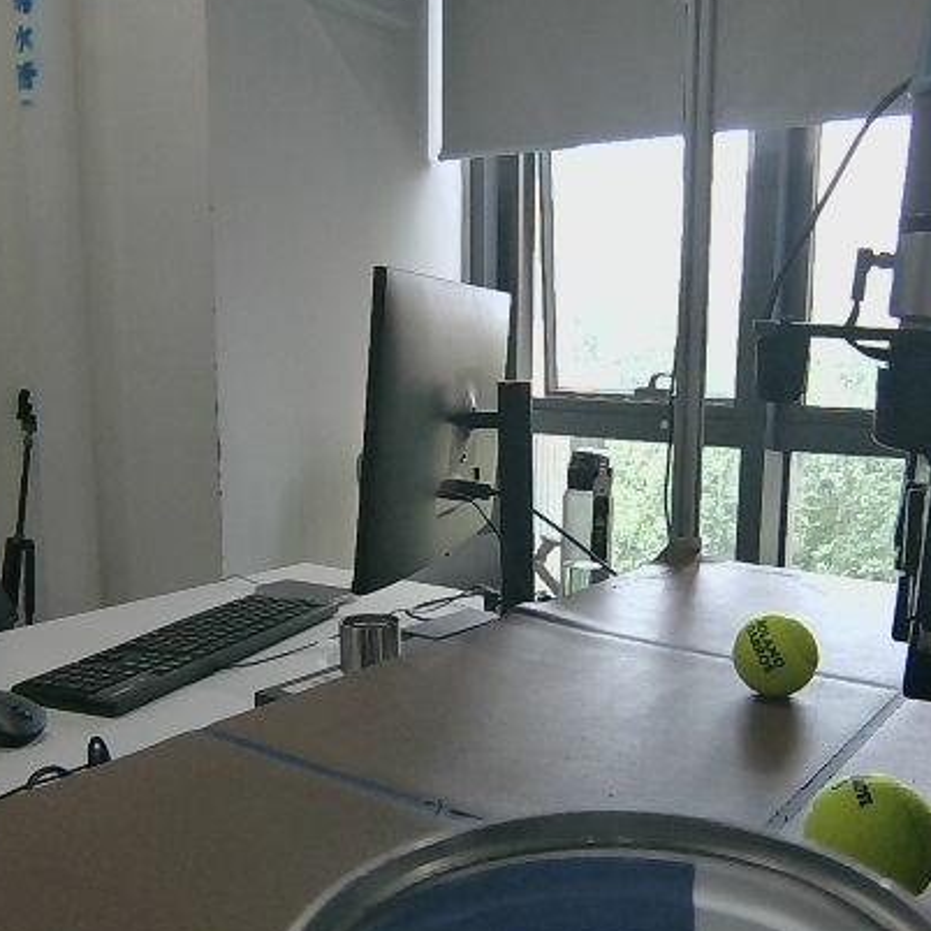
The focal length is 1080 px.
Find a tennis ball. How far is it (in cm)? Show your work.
Position in the image: (774, 651)
Opposite edges: (745, 625), (804, 684)
Span in pixels = √((804 − 745)² + (684 − 625)²) = 83 px
Actual span ≈ 6.5 cm
Distance from the camera = focal length × actual span ÷ span in pixels = 1080 × 6.5 ÷ 83 = 84.6 cm
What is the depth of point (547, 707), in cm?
85.0
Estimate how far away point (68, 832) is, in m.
0.623
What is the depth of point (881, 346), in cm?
47.0
